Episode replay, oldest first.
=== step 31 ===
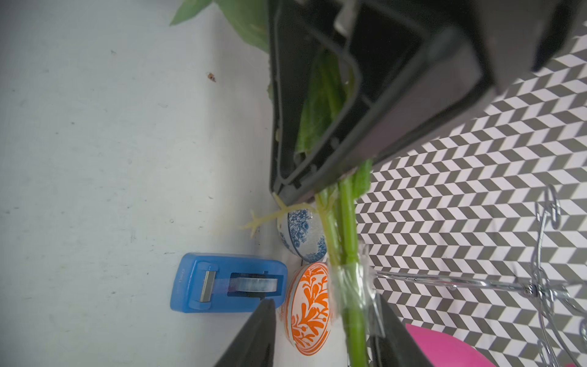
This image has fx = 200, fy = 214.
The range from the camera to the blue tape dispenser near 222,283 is 8.5in.
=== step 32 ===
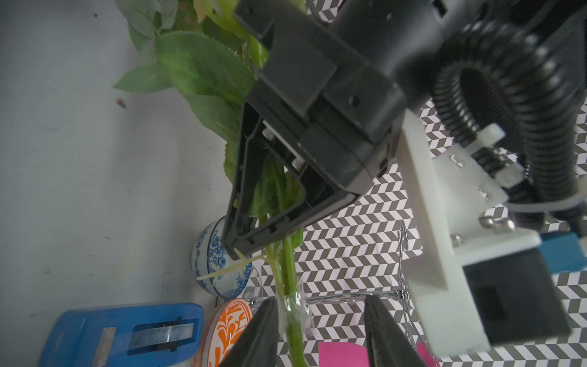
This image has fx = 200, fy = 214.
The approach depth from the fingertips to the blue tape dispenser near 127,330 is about 2.0in.
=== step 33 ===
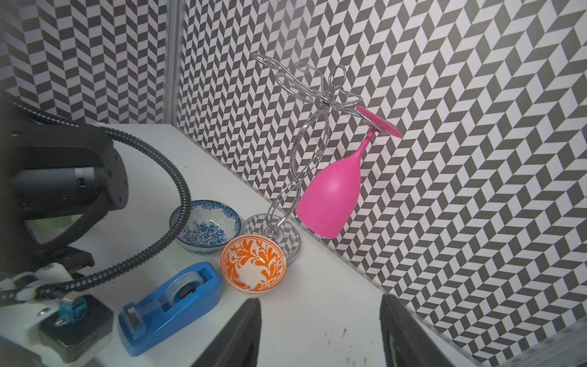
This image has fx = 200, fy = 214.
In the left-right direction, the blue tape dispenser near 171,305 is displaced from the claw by 7.5in left.
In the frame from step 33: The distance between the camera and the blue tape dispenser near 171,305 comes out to 11.2in.
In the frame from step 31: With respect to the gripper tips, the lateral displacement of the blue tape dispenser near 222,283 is 3.6in left.
